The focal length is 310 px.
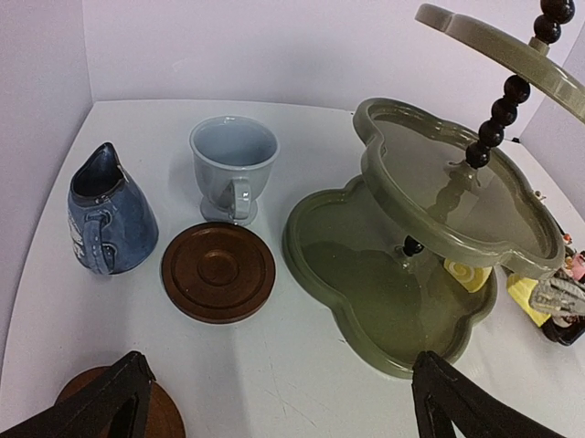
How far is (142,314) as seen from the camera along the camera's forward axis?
24.8 cm

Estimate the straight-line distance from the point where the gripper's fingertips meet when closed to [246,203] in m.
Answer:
0.180

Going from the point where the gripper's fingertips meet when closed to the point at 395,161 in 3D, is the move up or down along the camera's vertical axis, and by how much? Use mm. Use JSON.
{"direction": "up", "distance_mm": 95}

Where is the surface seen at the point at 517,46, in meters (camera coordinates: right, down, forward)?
(0.118, -0.085, 0.110)

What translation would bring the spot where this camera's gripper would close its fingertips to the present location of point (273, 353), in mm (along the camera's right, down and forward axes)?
(-9, 69, 158)

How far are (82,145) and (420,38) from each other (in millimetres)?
617

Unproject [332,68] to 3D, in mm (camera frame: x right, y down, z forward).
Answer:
(89, -269, 529)

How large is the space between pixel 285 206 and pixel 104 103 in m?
0.377

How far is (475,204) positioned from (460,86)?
51.4cm

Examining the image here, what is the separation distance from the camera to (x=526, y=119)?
0.722 m

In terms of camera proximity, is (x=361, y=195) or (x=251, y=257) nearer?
(x=251, y=257)

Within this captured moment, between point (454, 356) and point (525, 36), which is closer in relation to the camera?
point (454, 356)

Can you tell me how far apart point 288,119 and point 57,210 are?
1.259 feet

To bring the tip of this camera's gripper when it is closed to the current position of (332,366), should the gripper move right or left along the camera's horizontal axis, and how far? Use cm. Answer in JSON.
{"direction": "right", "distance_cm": 4.3}

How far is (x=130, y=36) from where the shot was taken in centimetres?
41.1

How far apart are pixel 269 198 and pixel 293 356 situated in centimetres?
19.3

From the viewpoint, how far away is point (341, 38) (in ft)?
1.590

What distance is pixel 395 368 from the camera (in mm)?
246

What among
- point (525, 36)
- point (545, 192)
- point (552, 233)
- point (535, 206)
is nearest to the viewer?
point (552, 233)

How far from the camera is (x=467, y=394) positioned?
62 millimetres

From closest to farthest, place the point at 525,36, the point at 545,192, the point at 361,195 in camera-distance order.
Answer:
the point at 361,195, the point at 525,36, the point at 545,192

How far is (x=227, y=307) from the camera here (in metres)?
0.264

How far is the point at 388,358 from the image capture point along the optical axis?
250mm

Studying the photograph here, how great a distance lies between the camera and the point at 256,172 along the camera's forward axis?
26.9cm

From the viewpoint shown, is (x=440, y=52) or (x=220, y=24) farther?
(x=440, y=52)

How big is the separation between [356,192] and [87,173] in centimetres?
32.0

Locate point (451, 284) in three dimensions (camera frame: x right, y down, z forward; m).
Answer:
(0.203, 0.086, 0.333)
